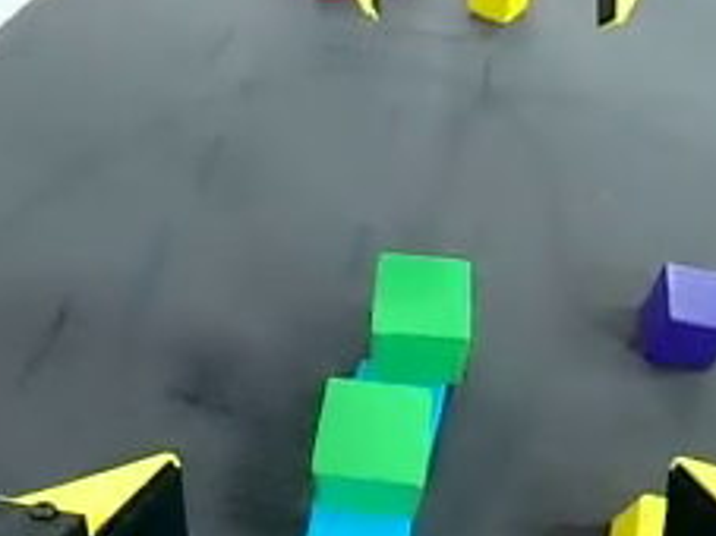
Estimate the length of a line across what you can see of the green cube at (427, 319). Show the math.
True size ~ 3.0 cm
Edge pixels: (372, 316), (470, 322)
Size in pixels = sqrt((470 - 372)**2 + (322 - 316)**2) = 98 px
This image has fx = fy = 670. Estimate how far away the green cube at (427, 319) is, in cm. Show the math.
Depth = focal length * true size / size in pixels = 670 * 3.0 / 98 = 20.5 cm
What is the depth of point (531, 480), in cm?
22.9
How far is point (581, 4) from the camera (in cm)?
46.3
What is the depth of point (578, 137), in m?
0.36
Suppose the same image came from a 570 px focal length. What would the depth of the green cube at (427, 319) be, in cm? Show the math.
Depth = focal length * true size / size in pixels = 570 * 3.0 / 98 = 17.4 cm
